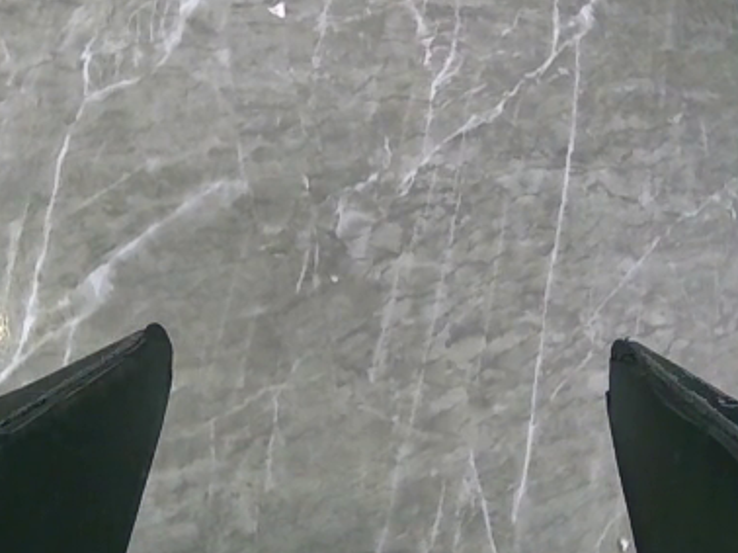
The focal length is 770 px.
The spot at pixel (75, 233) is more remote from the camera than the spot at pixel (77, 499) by 26.3 cm.
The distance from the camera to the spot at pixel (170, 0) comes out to 41.7 cm.
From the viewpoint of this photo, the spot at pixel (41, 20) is 38.9 cm away.
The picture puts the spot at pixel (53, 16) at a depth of 39.1 cm.
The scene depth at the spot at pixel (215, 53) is 42.1 cm.
